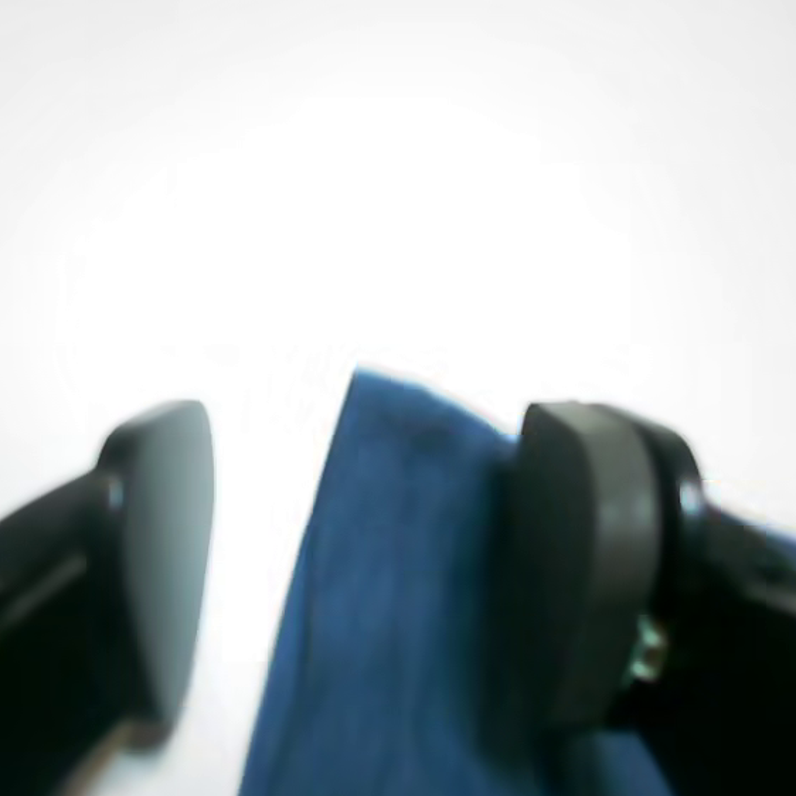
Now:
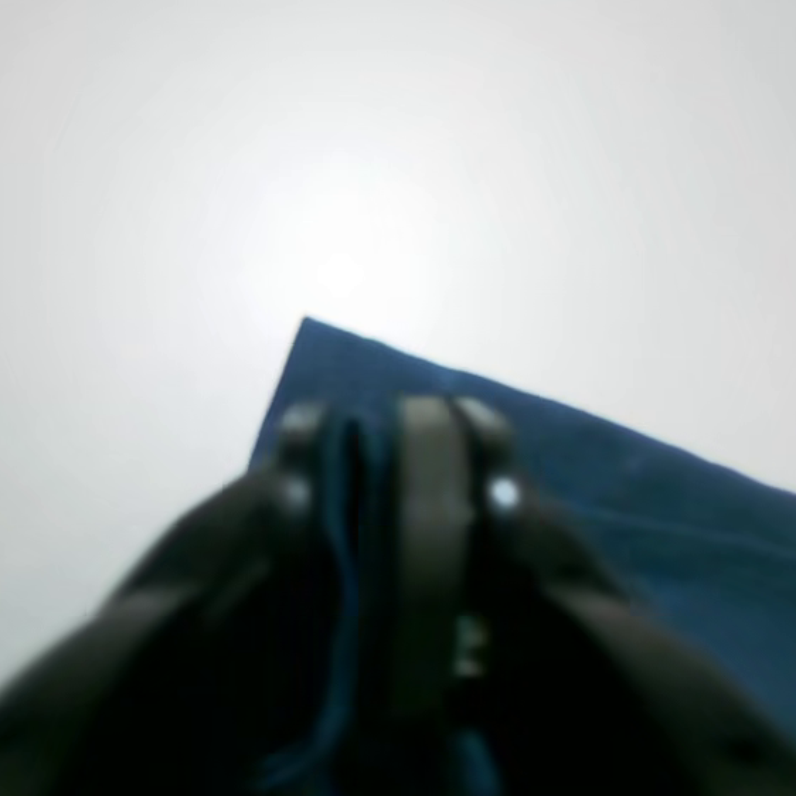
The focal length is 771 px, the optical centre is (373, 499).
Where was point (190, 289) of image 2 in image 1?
out of view
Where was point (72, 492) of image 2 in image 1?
out of view
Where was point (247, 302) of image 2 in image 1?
out of view
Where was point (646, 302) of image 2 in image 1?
out of view
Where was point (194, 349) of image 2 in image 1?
out of view
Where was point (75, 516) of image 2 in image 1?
out of view
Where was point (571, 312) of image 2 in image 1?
out of view
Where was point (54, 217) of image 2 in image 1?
out of view
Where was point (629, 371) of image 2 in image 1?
out of view
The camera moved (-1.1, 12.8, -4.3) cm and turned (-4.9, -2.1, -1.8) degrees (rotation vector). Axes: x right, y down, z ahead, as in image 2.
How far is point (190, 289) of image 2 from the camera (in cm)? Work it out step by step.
In image 1: out of view, so can't triangulate
Estimated depth ≈ 16.0 cm
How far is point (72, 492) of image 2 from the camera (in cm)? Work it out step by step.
In image 1: out of view, so can't triangulate
Estimated depth ≈ 15.2 cm
